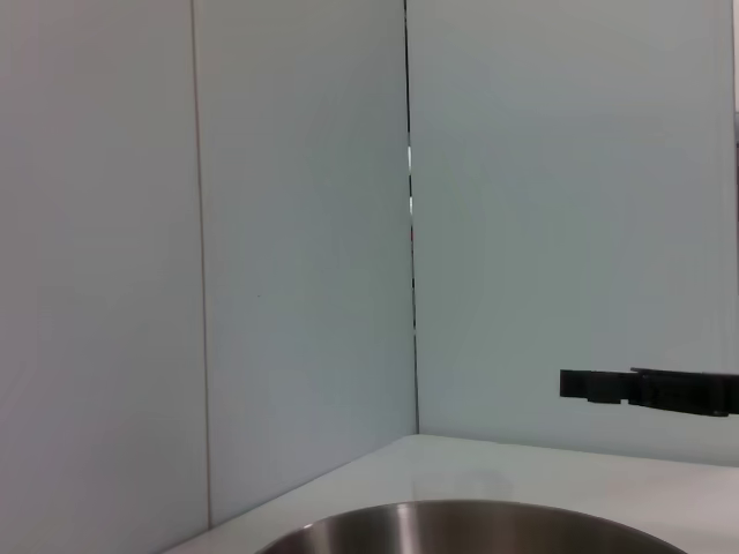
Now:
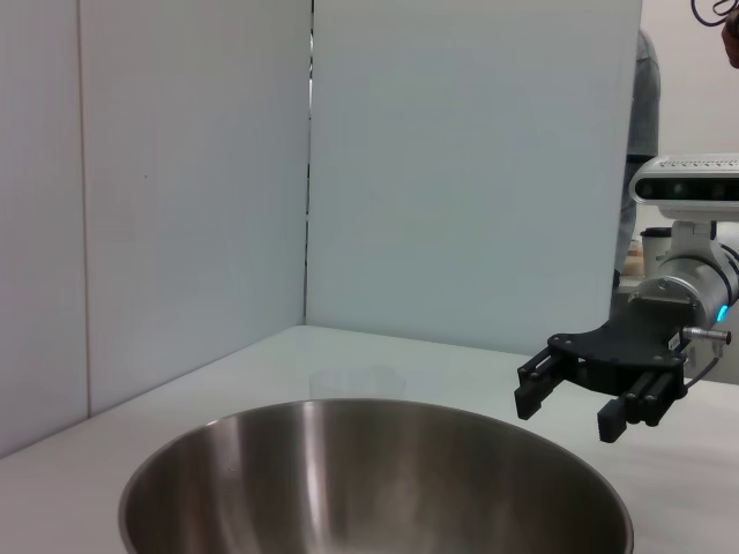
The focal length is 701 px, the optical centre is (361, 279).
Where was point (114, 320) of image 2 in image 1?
[231, 432]
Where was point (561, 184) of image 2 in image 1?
[669, 276]
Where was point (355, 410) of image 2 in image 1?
[448, 510]
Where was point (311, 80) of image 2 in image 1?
[411, 198]
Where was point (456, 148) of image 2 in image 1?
[555, 249]
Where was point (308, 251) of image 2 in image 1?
[417, 359]
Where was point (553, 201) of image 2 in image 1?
[663, 294]
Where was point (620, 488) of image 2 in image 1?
out of view
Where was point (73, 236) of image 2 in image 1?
[193, 355]
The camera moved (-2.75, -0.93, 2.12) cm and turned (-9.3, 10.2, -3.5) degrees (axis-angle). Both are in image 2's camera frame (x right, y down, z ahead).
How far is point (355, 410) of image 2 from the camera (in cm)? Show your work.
Same point in image 1: (448, 510)
Lens distortion: small
With the camera's turn undone = (448, 510) rotated by (9.3, -10.2, 3.5) degrees = (311, 389)
Shift in x = 311 - 355 = -44 px
Pixels from centre = 311 - 361 = -50 px
Depth = (focal length * move right - pixels from centre * move ahead) / shift = (701 * (-2.75) - (-50) * 2.12) / (-44) = (-1927.75 - (-106)) / (-44) = -1821.75 / (-44) = 41.4 cm
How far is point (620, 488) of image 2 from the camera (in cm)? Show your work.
Same point in image 1: out of view, so can't triangulate
Depth by eye ~ 51.6 cm
